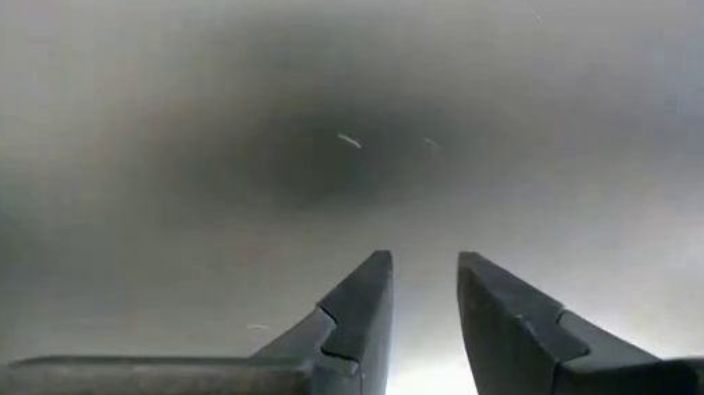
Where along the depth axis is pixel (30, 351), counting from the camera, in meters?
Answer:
approximately 0.135 m
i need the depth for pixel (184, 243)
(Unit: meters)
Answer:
approximately 0.131 m
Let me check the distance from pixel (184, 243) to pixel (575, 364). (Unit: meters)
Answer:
approximately 0.109 m
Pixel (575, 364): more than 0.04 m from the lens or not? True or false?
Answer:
true
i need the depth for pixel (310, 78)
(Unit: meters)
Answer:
approximately 0.121 m
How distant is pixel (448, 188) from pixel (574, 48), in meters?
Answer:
approximately 0.056 m
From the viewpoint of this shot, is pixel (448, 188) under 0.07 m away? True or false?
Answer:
false
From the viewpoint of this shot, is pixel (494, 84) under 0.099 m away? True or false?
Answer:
false
